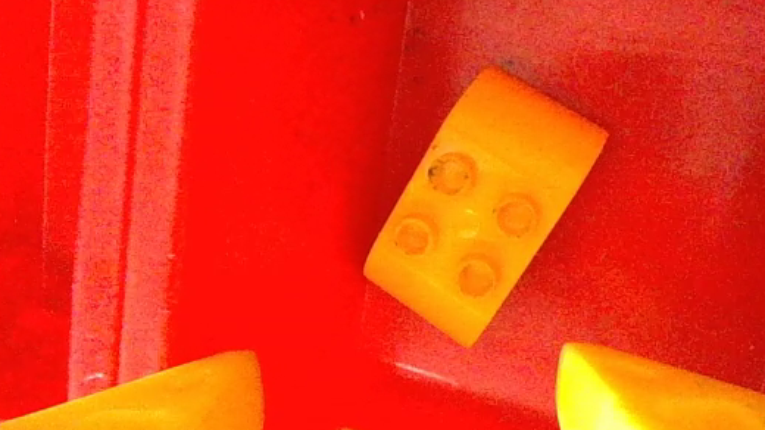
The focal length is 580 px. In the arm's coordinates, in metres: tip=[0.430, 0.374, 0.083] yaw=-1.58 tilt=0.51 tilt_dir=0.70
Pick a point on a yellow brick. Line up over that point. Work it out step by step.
Yellow brick: at (483, 202)
Going straight down, the gripper lands at: (463, 310)
Gap right in the image ≈ 0.005 m
Gap up in the image ≈ 0.024 m
Image right, in the arm's axes = (cos(yaw), sin(yaw)) = (cos(-1.58), sin(-1.58)) = (-0.009, -1.000)
Image up, in the arm's axes = (-sin(yaw), cos(yaw)) = (1.000, -0.009)
Move = gap right × image right + gap up × image up = 0.005 × (-0.009, -1.000) + 0.024 × (1.000, -0.009) = (0.024, -0.005) m
Goal = tip + move = (0.430, 0.374) + (0.024, -0.005) = (0.454, 0.369) m
Length of the move = √(0.024² + (-0.005)²) = 0.025 m
Lined up before moving (within 0.02 m)? 0.025 ≥ 0.02, so no
